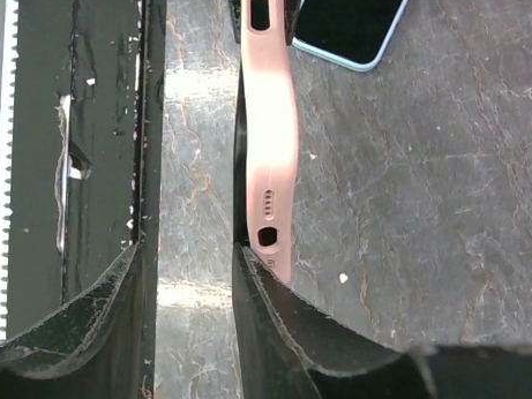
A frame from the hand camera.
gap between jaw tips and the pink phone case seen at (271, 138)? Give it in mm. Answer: 49 mm
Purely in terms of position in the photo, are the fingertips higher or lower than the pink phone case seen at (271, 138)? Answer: lower
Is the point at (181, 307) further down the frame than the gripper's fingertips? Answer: yes
